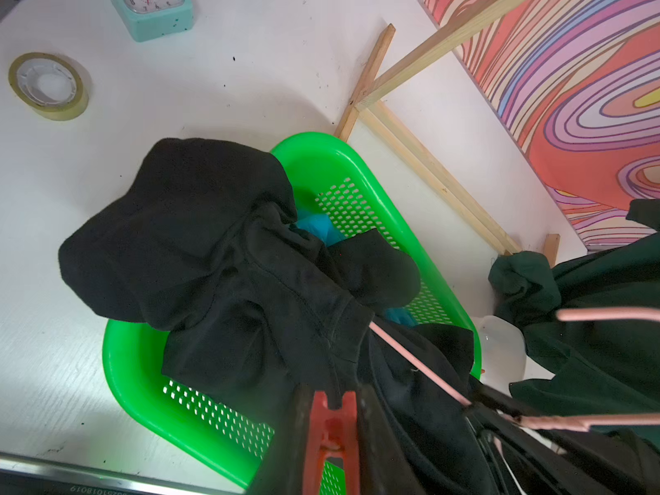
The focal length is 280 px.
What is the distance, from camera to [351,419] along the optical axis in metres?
0.081

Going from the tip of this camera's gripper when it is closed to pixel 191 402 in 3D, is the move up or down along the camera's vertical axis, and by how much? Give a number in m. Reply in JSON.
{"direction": "down", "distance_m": 0.063}

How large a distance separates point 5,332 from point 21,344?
13mm

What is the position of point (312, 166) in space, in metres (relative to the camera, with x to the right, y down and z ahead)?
(-0.017, -0.076, 0.275)

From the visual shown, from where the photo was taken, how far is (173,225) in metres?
0.185

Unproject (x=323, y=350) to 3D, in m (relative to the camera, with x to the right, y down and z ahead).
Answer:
(-0.005, 0.075, 0.219)

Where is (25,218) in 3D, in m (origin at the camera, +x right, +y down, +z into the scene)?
(-0.248, -0.022, 0.224)

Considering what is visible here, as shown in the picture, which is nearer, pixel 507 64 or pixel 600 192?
pixel 507 64

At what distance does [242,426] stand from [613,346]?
0.531 metres

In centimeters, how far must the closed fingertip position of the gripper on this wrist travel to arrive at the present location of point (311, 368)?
13.7

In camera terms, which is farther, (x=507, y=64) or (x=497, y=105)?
(x=497, y=105)

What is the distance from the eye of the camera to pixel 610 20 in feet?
1.359

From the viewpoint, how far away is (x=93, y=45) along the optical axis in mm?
245

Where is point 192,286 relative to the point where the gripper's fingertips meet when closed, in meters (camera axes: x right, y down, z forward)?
(-0.096, -0.023, 0.098)

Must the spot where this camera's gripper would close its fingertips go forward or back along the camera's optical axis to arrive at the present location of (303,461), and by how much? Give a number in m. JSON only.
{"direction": "back", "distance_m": 0.030}

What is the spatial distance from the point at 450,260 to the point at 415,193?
138 millimetres

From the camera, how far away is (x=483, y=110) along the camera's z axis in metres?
0.551

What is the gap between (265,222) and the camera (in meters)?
0.220

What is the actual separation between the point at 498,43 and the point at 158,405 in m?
0.687

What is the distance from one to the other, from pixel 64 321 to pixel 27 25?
0.232m

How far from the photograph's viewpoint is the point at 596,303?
1.590 ft

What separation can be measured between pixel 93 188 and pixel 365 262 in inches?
10.03

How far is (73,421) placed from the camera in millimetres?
239

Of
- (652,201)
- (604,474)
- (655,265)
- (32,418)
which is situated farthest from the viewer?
(652,201)

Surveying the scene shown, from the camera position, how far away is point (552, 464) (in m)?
0.147

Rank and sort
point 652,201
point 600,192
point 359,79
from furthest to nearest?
point 600,192 → point 652,201 → point 359,79
